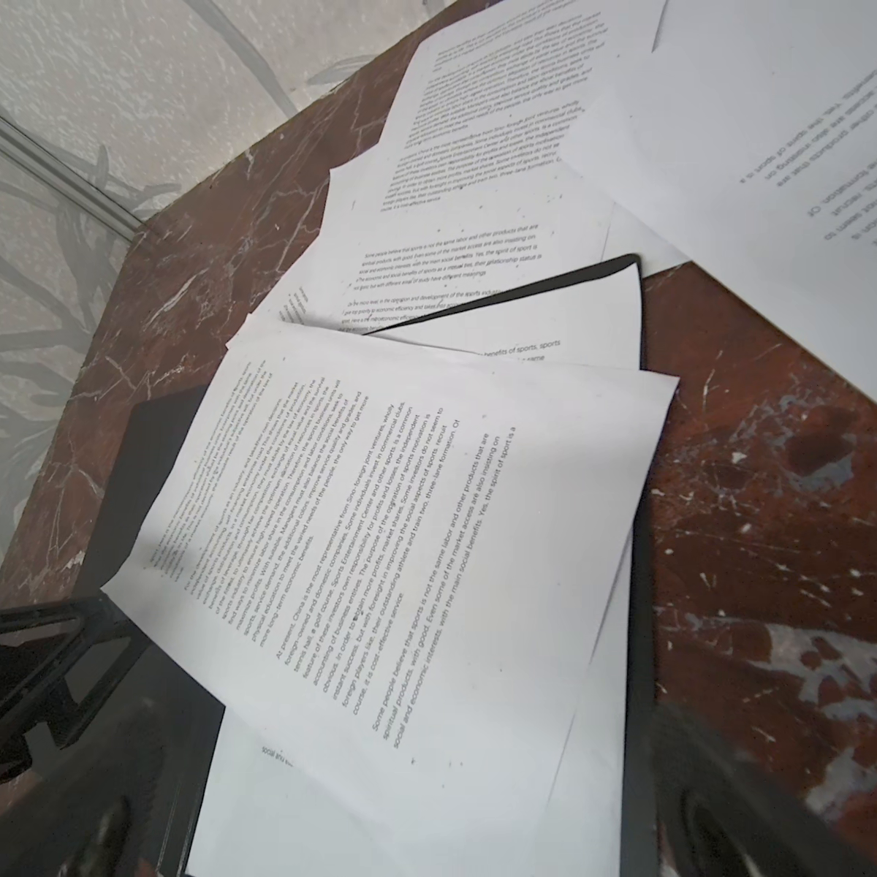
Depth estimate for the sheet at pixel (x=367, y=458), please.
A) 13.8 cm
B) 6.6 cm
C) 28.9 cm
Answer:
C
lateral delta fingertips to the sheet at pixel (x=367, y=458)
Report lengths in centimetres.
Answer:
1.6 cm to the left.
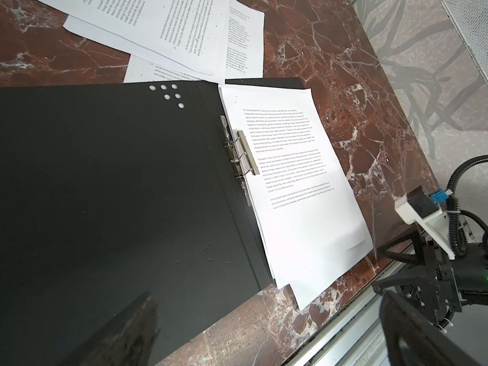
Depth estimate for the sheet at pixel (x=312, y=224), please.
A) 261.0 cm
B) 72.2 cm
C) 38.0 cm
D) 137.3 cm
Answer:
C
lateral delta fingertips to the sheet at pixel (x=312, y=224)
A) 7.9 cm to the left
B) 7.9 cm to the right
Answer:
B
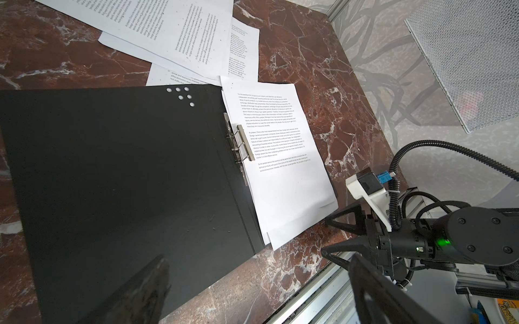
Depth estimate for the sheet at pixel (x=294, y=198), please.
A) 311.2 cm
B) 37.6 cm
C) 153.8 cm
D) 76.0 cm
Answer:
B
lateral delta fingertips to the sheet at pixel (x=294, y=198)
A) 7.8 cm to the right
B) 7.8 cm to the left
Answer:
A
